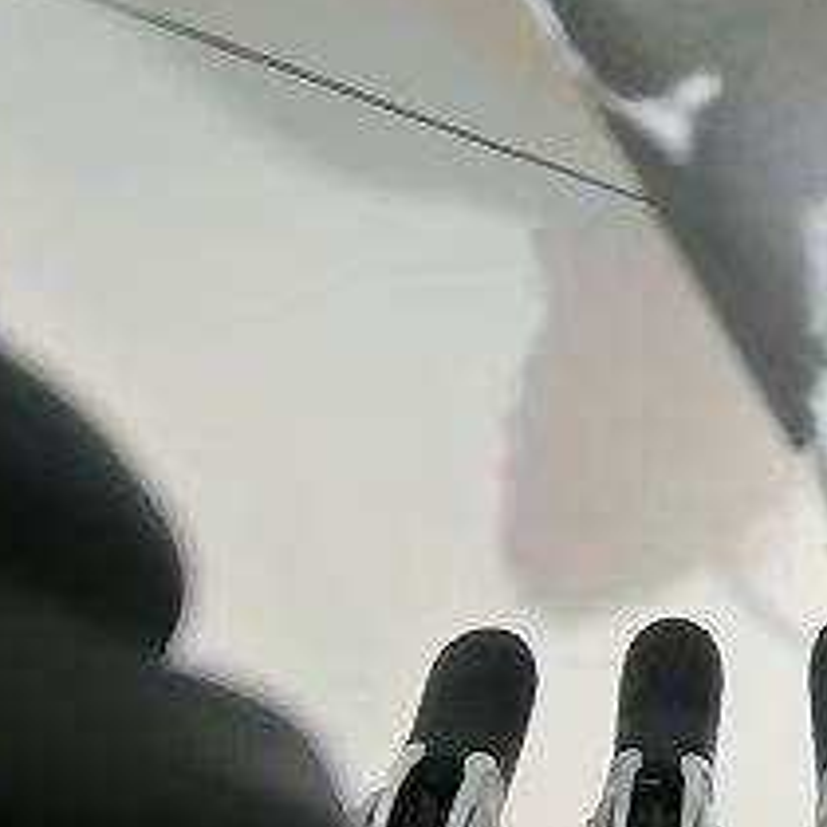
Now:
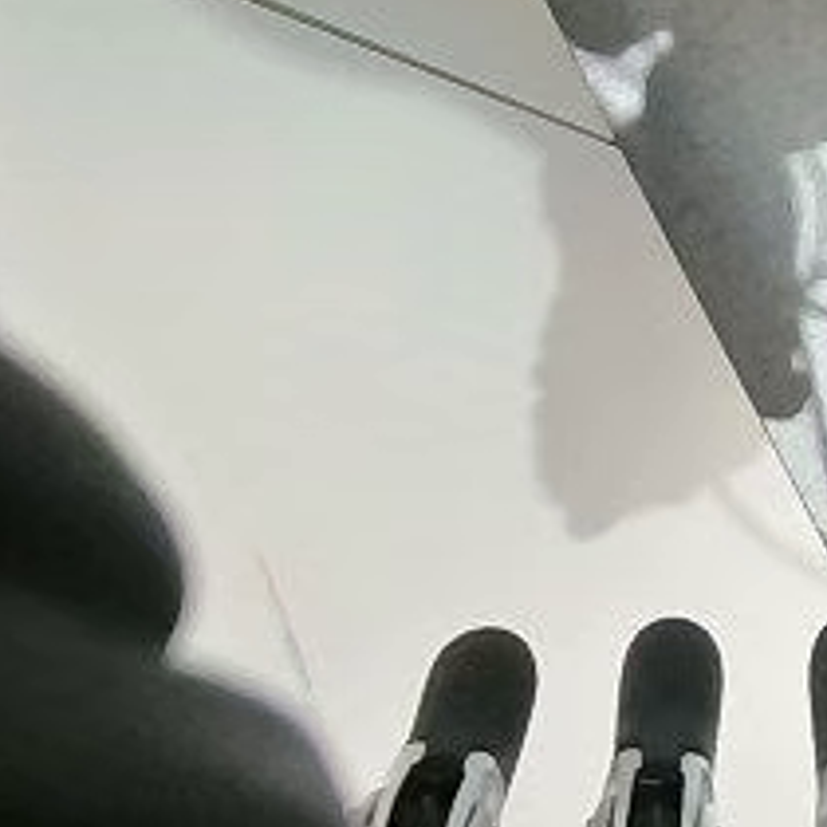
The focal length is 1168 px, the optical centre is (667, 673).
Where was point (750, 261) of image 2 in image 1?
[774, 313]
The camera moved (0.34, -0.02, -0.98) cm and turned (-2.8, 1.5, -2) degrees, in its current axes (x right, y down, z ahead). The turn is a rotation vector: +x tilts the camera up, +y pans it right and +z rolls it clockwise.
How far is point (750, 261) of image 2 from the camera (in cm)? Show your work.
Match in image 1: (774, 313)
Lens distortion: small
Without the rotation = (774, 313) rotated by (2.8, -1.5, 2) degrees = (758, 254)
Parallax in x = 758 − 750 = 8 px, too small to triangulate
Depth by eye ≈ 55.9 cm
